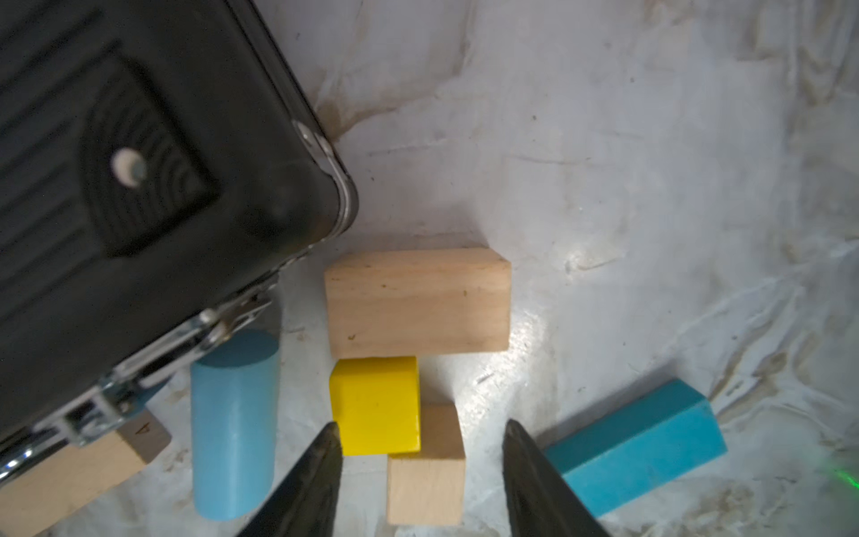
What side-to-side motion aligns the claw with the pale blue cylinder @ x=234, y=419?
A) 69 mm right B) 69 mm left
B) 69 mm left
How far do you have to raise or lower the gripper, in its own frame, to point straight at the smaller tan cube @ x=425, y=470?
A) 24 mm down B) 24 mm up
A) 24 mm down
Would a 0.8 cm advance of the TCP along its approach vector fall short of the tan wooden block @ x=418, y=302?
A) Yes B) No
A) Yes
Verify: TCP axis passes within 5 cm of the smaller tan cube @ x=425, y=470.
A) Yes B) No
A) Yes
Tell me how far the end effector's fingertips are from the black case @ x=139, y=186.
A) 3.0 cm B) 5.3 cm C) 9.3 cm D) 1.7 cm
C) 9.3 cm
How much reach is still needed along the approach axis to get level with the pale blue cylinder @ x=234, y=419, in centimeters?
1.1 cm
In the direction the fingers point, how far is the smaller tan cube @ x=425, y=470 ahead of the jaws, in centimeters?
0.5 cm
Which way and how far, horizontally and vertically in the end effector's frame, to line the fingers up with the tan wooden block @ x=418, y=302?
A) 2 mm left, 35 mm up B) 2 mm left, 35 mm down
A) 2 mm left, 35 mm up
